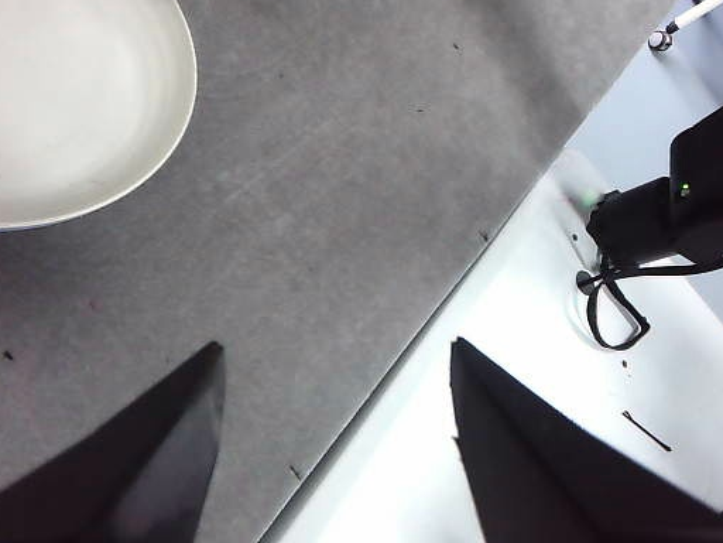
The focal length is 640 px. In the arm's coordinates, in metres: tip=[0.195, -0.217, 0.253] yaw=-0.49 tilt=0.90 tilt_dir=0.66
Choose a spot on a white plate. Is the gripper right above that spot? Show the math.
White plate: pixel (4, 62)
Going straight down, the gripper lands at: (123, 448)
Offset right in the image ≈ -0.087 m
Offset up in the image ≈ 0.178 m
Image right, in the arm's axes = (cos(yaw), sin(yaw)) = (cos(-0.49), sin(-0.49)) = (0.882, -0.471)
Image up, in the arm's axes = (-sin(yaw), cos(yaw)) = (0.471, 0.882)
Move = offset right × image right + offset up × image up = -0.087 × (0.882, -0.471) + 0.178 × (0.471, 0.882) = (0.007, 0.198) m
New position = tip + move = (0.195, -0.217) + (0.007, 0.198) = (0.202, -0.019) m
Length of the move = √(0.007² + 0.198²) = 0.198 m
Lined up (within 0.02 m)? 0.198 ≥ 0.02, so no
